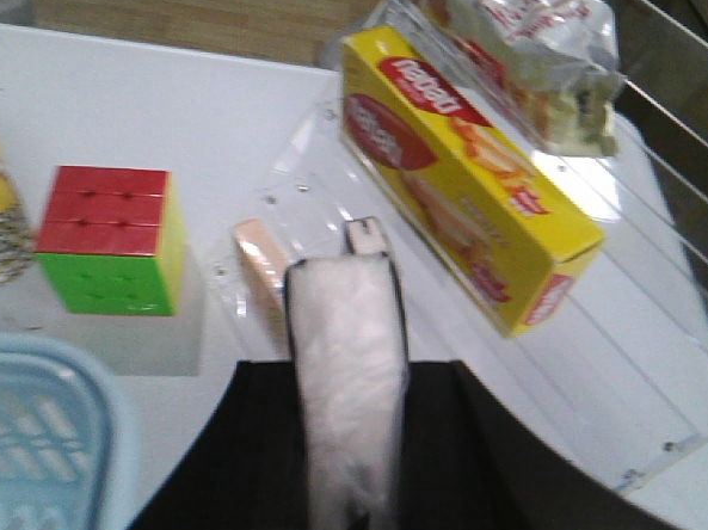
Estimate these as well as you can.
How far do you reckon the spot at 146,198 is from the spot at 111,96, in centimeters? Approximately 25.9 centimeters.
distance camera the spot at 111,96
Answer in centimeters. Approximately 65.9 centimeters.
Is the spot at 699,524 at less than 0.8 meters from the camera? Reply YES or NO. YES.
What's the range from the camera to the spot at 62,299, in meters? Approximately 0.482 meters.
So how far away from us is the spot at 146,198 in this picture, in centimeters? Approximately 46.8 centimeters.
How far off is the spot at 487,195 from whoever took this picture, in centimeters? Approximately 31.8 centimeters.
